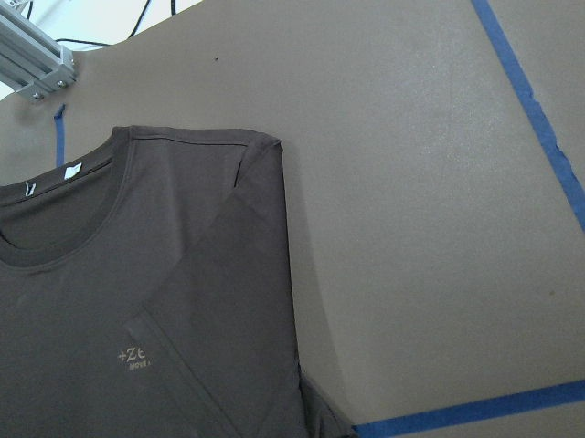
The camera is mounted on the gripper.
Is it the case that pixel column 125, row 249 is closer to the camera than pixel column 479, row 33?
a) No
b) Yes
Answer:
a)
Measure the straight-line distance from pixel column 318, row 52 to pixel column 342, row 48.
a) 38 millimeters
b) 20 millimeters
Answer:
b)
Depth reading at pixel column 318, row 52?
a) 1164 millimeters
b) 781 millimeters
c) 352 millimeters
d) 524 millimeters
Answer:
c)
What's the range from the camera to pixel column 516, row 110?
a) 666 millimeters
b) 280 millimeters
c) 432 millimeters
d) 182 millimeters
Answer:
b)
How far is pixel column 543, row 164 to pixel column 479, row 33?
a) 112 millimeters
b) 441 millimeters
c) 222 millimeters
d) 875 millimeters
Answer:
a)
Work out how far pixel column 303, row 71 is from the camera's viewpoint.
a) 655 millimeters
b) 1219 millimeters
c) 352 millimeters
Answer:
c)
